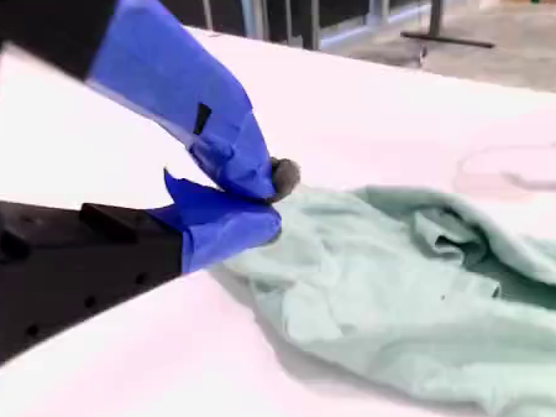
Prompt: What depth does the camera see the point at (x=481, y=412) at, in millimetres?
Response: 199 mm

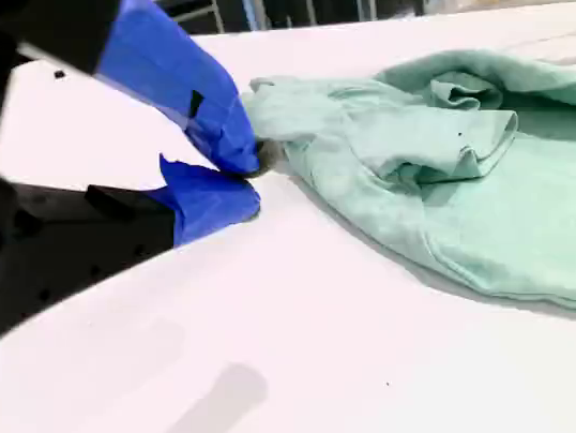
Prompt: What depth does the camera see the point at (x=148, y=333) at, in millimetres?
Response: 167 mm

